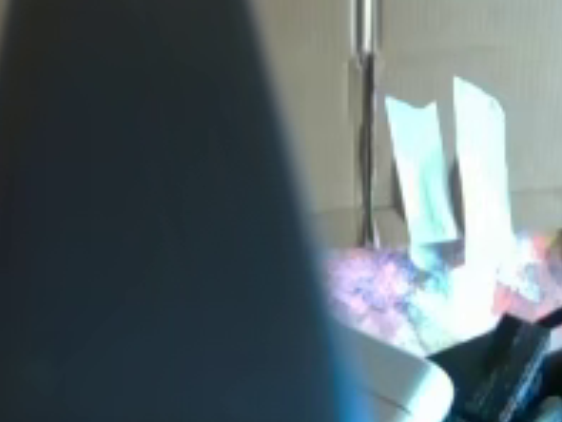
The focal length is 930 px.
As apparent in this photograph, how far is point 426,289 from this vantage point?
1.10 m

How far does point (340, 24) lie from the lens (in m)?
0.95

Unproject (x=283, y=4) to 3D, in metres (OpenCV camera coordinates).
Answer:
(-0.002, -0.201, 0.933)

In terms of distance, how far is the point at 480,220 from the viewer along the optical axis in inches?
42.07

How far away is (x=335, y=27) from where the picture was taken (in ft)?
3.12

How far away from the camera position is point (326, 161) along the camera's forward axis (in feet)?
3.33

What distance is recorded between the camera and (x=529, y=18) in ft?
3.19

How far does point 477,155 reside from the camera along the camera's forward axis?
1033 millimetres

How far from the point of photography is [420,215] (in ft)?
3.46

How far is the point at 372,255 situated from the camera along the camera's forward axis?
1.07 meters
